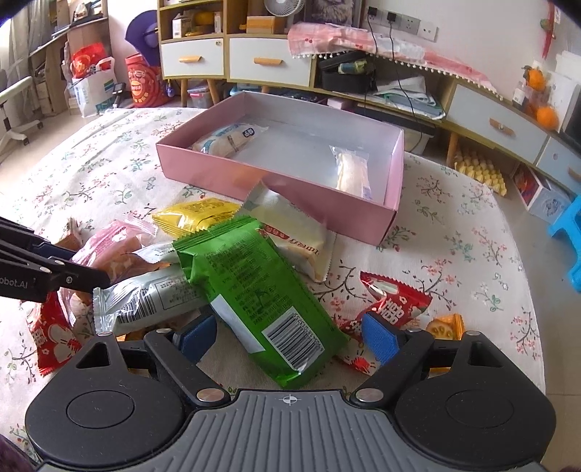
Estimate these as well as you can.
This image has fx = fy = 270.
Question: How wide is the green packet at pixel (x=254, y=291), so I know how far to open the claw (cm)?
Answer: 4.7

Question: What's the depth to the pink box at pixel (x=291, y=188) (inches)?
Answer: 9.0

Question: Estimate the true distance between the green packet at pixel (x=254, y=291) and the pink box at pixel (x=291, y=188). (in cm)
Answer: 12.0

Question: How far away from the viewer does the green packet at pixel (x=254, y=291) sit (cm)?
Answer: 13.6

